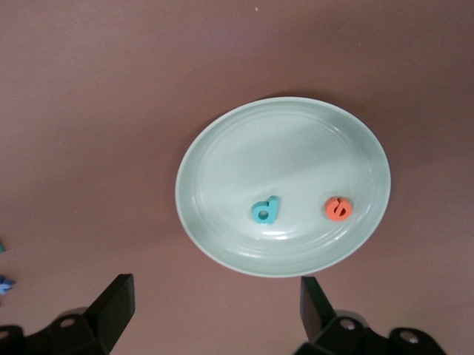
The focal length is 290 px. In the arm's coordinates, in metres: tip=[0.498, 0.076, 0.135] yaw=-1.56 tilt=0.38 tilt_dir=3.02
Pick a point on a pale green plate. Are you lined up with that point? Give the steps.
Pale green plate: at (300, 151)
Where the gripper would land: (233, 175)
Offset right in the image ~ 0.063 m
Offset up in the image ~ 0.026 m
Image right, in the arm's axes = (cos(yaw), sin(yaw)) = (cos(-1.56), sin(-1.56)) = (0.011, -1.000)
Image up, in the arm's axes = (-sin(yaw), cos(yaw)) = (1.000, 0.011)
Move = offset right * image right + offset up * image up = 0.063 * (0.011, -1.000) + 0.026 * (1.000, 0.011) = (0.027, -0.063) m
Target = tip + move = (0.498, 0.076) + (0.027, -0.063) = (0.525, 0.013) m
Length of the move = sqrt(0.027**2 + (-0.063)**2) = 0.069 m
Lined up (within 0.02 m)? 0.069 >= 0.02, so no
